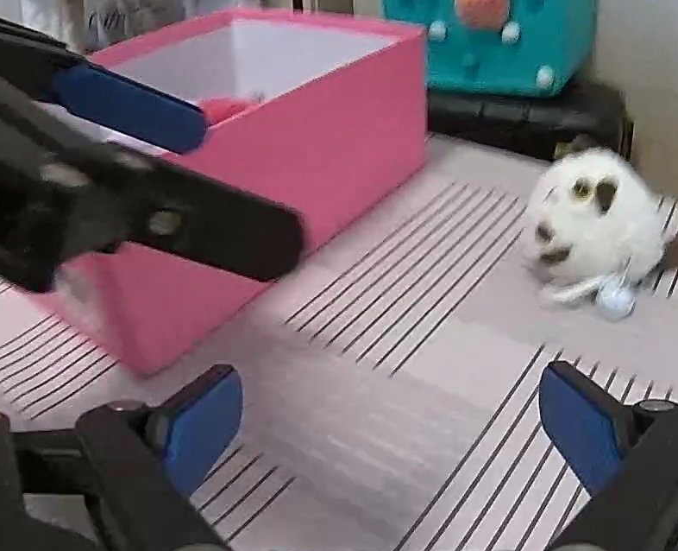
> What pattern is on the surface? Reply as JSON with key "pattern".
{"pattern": "stripes"}
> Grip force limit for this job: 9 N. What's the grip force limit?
9 N
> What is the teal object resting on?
A black case-like object
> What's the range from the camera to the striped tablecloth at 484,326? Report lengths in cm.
33.8
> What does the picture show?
Black and blue gripper fingers are near an open pink box and a fluffy white toy on a striped surface, with a teal object behind.
